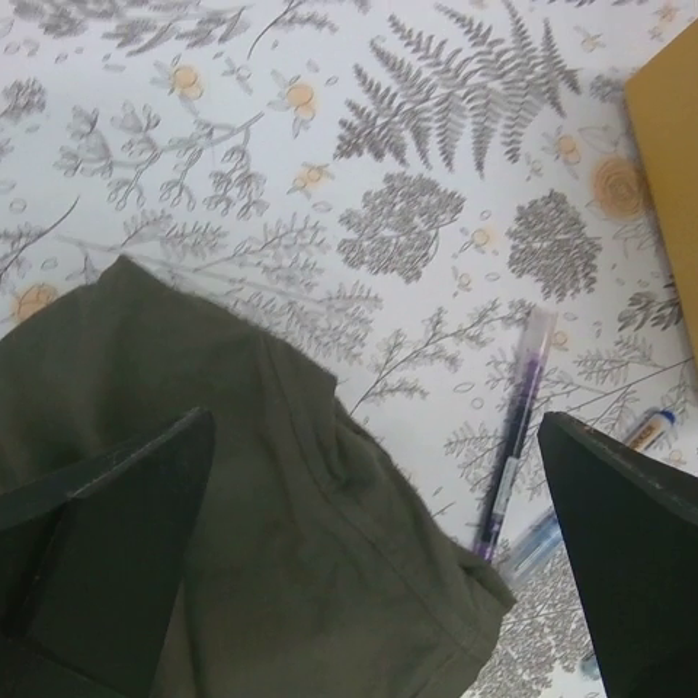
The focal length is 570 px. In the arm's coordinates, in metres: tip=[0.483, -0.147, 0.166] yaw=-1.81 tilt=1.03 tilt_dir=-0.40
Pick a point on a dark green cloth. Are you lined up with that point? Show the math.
Dark green cloth: pixel (326, 589)
Spot straight below the gripper: (322, 426)
Offset right in the picture: about 0.005 m
Offset up in the picture: about -0.071 m
Picture right, in the arm's axes = (cos(yaw), sin(yaw)) = (cos(-1.81), sin(-1.81)) = (-0.237, -0.972)
Picture up, in the arm's axes = (-sin(yaw), cos(yaw)) = (0.972, -0.237)
Move = offset right * picture right + offset up * picture up = 0.005 * (-0.237, -0.972) + (-0.071) * (0.972, -0.237) = (-0.070, 0.012) m
Goal = tip + move = (0.483, -0.147) + (-0.070, 0.012) = (0.413, -0.135) m
Length of the move = sqrt((-0.070)^2 + 0.012^2) = 0.071 m
Lined up (within 0.02 m)? 0.071 >= 0.02, so no
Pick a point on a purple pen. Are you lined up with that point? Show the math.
Purple pen: pixel (535, 341)
Spot straight below the gripper: (322, 426)
Offset right in the picture: about 0.123 m
Offset up in the picture: about 0.049 m
Picture right, in the arm's axes = (cos(yaw), sin(yaw)) = (cos(-1.81), sin(-1.81)) = (-0.237, -0.972)
Picture up, in the arm's axes = (-sin(yaw), cos(yaw)) = (0.972, -0.237)
Move = offset right * picture right + offset up * picture up = 0.123 * (-0.237, -0.972) + 0.049 * (0.972, -0.237) = (0.018, -0.131) m
Goal = tip + move = (0.483, -0.147) + (0.018, -0.131) = (0.501, -0.278) m
Length of the move = sqrt(0.018^2 + (-0.131)^2) = 0.132 m
Lined up (within 0.02 m)? 0.132 >= 0.02, so no
